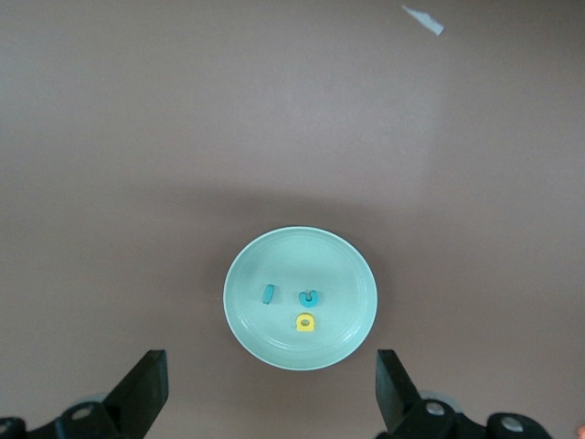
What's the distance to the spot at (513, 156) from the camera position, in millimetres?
Maybe 435 millimetres.
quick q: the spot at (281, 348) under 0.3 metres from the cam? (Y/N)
N
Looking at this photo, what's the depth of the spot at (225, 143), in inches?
Estimated at 17.4 inches.
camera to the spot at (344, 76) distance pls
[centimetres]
Depth: 42.2 centimetres.
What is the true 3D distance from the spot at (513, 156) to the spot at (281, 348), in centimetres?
It comes to 38.6 centimetres.
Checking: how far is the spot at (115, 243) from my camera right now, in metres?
I'd estimate 0.472 metres.
